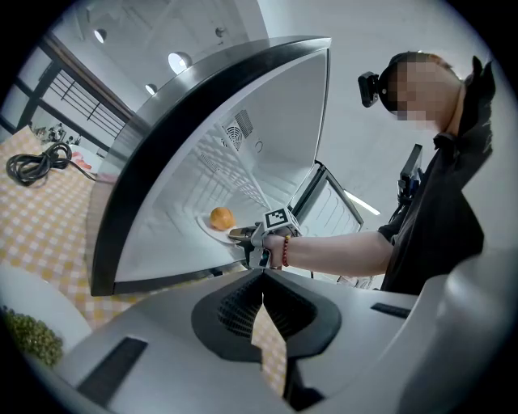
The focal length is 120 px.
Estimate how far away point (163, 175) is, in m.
0.067
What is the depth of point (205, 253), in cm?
22.7
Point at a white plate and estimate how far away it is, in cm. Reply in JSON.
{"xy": [204, 220], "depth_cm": 34.3}
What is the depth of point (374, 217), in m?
3.591
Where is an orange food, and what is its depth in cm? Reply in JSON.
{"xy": [222, 217], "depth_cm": 34.0}
